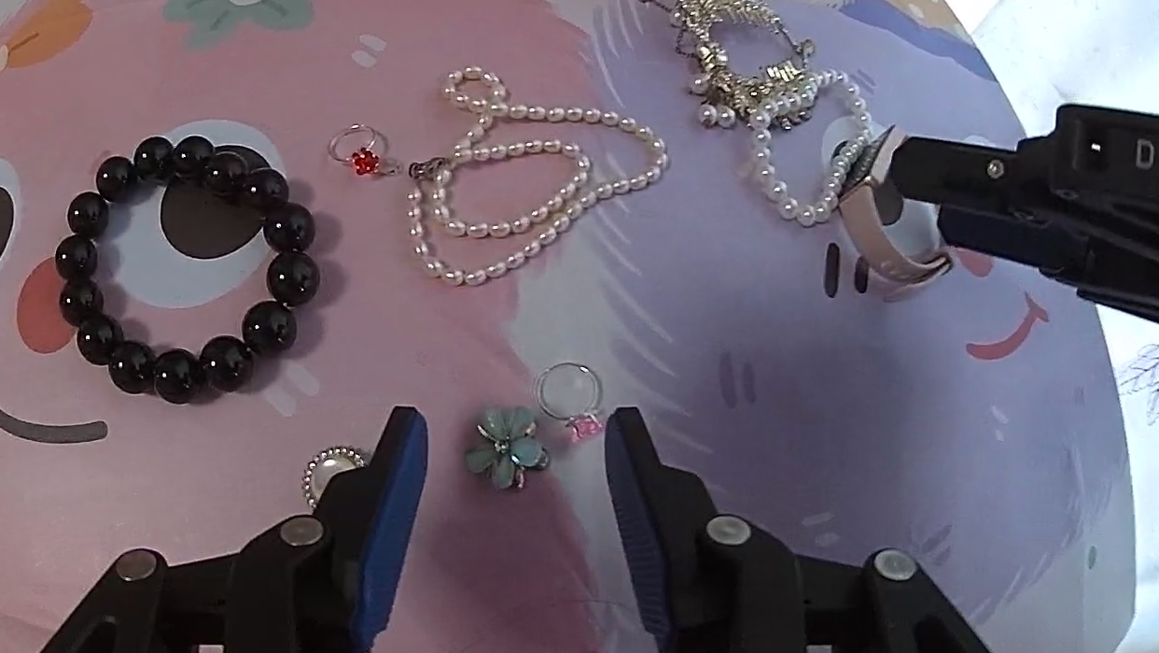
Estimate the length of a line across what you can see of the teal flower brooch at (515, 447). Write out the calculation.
Real size ~ 2.1 cm
Endpoints: (467, 449), (544, 447)
Size in pixels = sqrt((544 - 467)**2 + (449 - 447)**2) = 77 px
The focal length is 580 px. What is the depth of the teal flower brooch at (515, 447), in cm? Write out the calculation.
Distance from the camera = focal length * real size / size in pixels = 580 * 2.1 / 77 = 15.8 cm
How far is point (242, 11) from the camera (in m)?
0.203
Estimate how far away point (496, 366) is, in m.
0.160
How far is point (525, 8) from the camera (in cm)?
21.8
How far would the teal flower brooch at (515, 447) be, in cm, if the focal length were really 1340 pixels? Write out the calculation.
Distance from the camera = focal length * real size / size in pixels = 1340 * 2.1 / 77 = 36.5 cm
